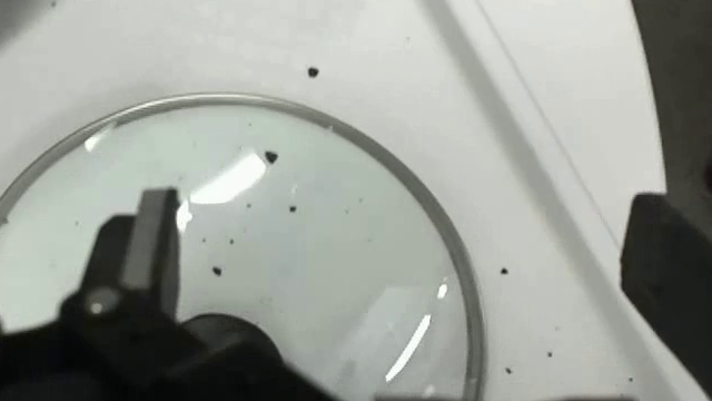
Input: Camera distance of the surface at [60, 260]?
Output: Approximately 37.8 cm
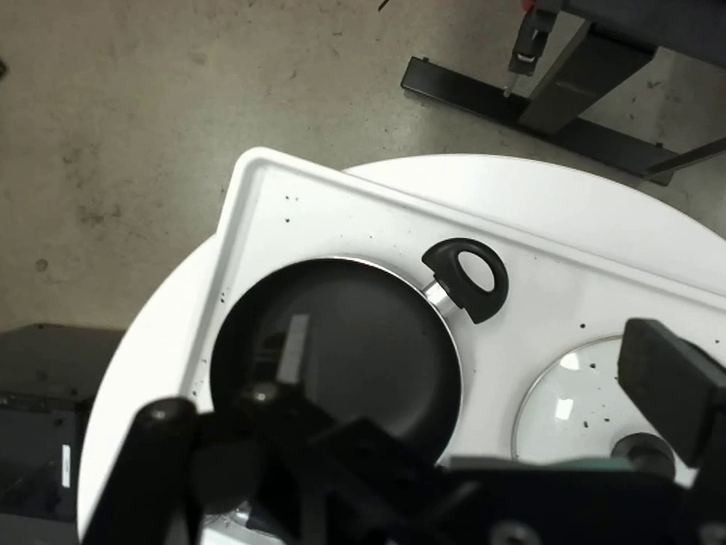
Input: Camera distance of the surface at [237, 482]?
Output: Approximately 11.3 cm
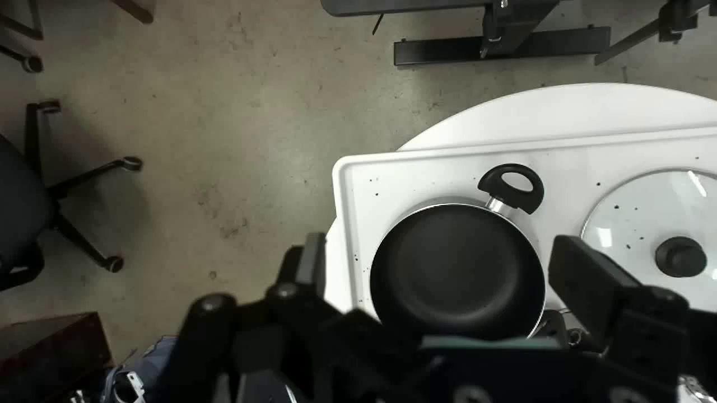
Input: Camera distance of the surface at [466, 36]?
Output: Approximately 138.4 cm
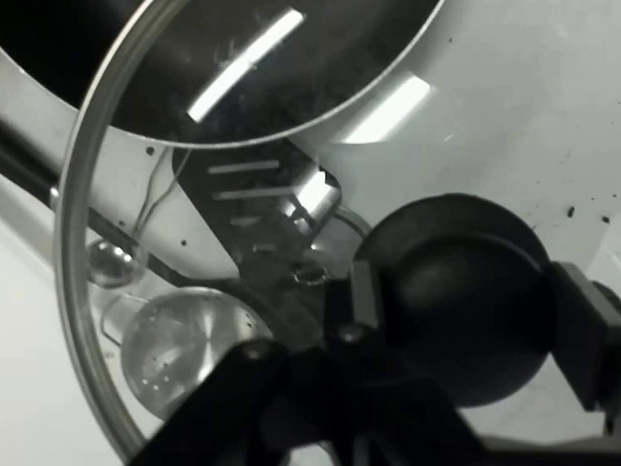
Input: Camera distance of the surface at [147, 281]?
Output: Approximately 41.4 cm
